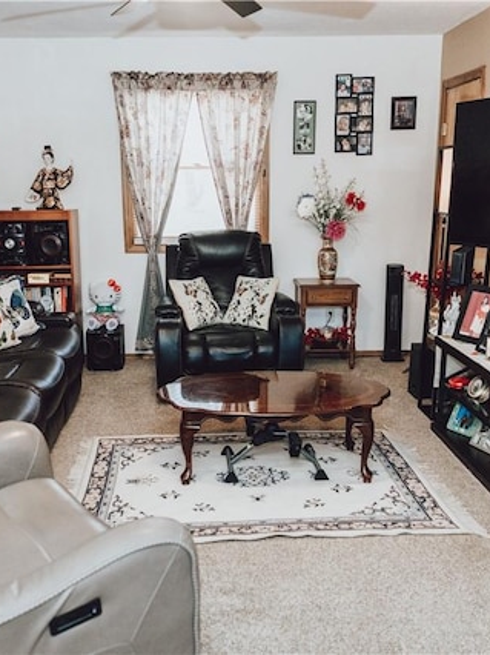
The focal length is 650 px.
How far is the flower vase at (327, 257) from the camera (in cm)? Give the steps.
Endpoints: (327, 239), (327, 281)
True size: about 33.6 cm
Apparent size = 281 - 239 = 42 px
Depth = focal length * true size / apparent size = 650 * 33.6 / 42 = 520.0 cm
